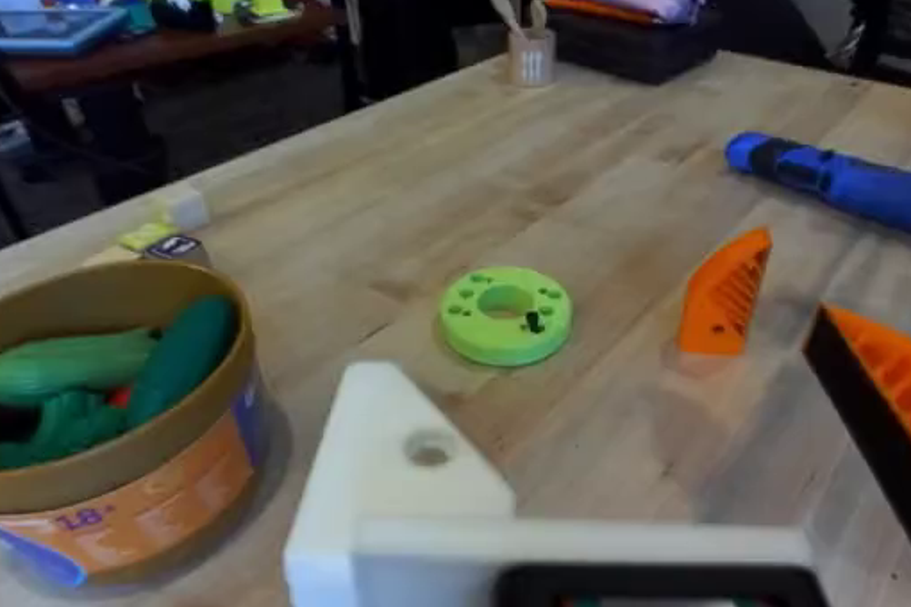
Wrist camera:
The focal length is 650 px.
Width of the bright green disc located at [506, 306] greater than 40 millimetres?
yes

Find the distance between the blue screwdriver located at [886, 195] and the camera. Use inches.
approx. 21.3 inches

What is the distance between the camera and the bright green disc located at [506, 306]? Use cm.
approx. 46.9 centimetres

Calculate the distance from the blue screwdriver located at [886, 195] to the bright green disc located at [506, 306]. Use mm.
approx. 336 millimetres

